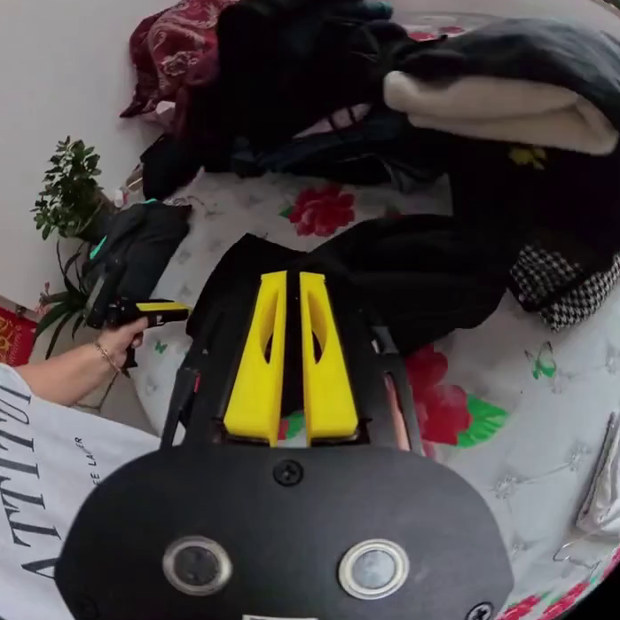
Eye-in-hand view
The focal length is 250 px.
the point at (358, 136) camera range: 35.1 cm
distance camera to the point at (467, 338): 32.3 cm
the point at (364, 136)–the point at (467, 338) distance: 35.3 cm
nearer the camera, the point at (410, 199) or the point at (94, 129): the point at (410, 199)
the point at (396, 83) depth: 22.2 cm
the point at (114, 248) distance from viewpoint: 59.3 cm
